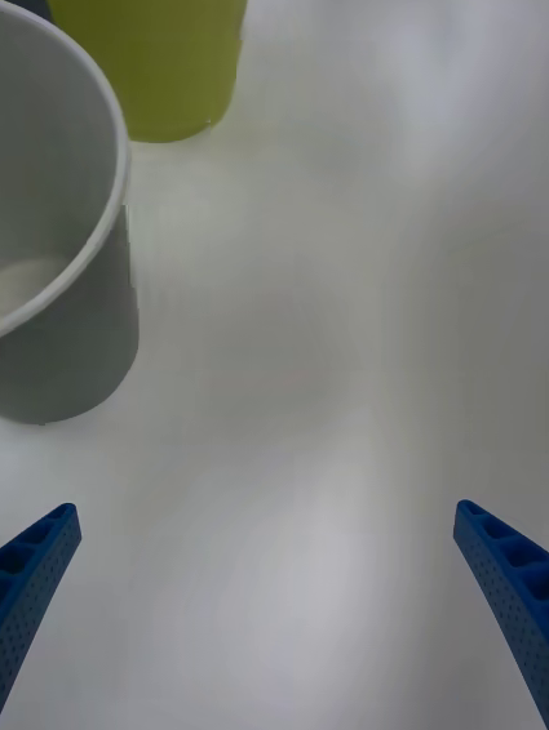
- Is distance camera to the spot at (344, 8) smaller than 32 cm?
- no
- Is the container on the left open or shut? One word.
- Open
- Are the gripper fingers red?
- No, they're blue.
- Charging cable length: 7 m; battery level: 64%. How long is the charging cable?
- 7 m
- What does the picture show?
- Two blue gripper fingers reach over a pale, shiny surface with a gray container and a yellow-green one near the top left.
